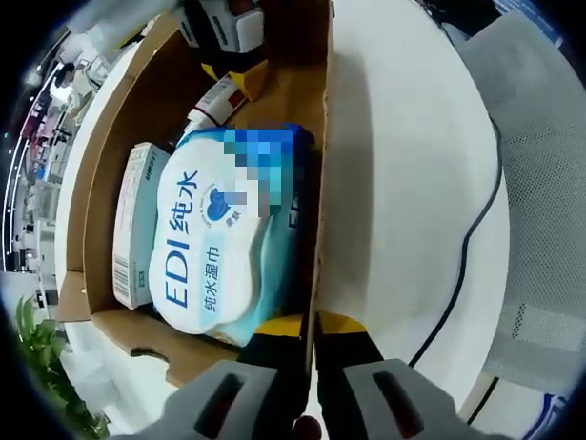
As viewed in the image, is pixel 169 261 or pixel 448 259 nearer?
pixel 169 261

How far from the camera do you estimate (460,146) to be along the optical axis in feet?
0.407

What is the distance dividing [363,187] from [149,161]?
154 millimetres

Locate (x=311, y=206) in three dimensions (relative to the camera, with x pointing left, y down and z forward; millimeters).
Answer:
(-12, -9, 132)

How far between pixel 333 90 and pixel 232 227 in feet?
0.500

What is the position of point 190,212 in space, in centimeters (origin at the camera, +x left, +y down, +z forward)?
(5.2, -0.4, 9.3)

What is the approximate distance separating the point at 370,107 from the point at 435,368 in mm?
236

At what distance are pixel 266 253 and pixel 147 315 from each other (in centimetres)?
10.5

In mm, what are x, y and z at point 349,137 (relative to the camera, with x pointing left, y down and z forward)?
(-43, -65, 145)

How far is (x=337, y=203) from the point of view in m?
0.141

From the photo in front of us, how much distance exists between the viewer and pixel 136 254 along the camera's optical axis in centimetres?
10.3

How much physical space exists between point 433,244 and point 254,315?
0.425ft

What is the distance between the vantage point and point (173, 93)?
0.142 m

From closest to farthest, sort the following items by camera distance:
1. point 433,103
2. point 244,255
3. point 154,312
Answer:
point 244,255, point 154,312, point 433,103

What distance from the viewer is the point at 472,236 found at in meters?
0.114

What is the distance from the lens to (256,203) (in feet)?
0.287

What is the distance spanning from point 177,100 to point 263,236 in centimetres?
17.0

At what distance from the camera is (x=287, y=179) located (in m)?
0.099

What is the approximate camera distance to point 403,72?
5.65 inches

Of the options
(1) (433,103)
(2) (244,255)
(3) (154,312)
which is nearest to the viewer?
(2) (244,255)

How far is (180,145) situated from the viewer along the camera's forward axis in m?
0.112

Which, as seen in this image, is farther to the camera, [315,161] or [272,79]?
[272,79]

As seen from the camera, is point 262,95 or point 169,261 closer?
point 169,261
